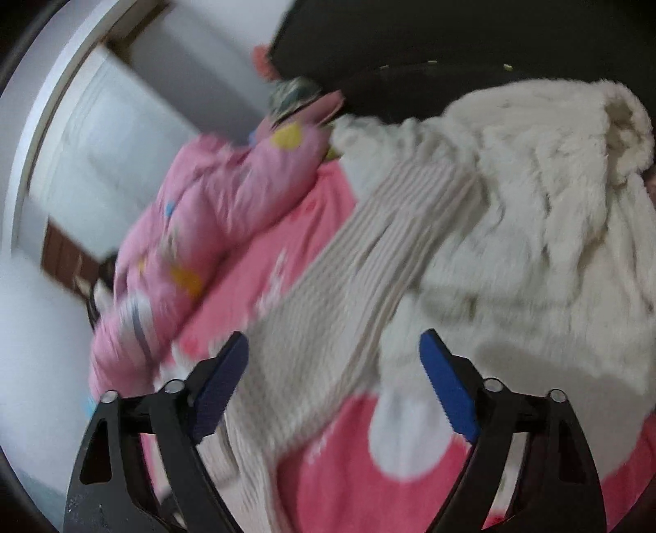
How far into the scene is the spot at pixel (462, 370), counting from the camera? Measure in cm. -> It's 7.8 cm away.
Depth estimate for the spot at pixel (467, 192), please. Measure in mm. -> Its depth is about 209 mm.
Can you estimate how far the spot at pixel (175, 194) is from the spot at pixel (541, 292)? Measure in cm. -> roughly 70.9 cm
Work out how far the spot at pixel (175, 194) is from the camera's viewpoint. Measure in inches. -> Approximately 20.9 in.
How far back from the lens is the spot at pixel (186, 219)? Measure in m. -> Roughly 0.508 m.
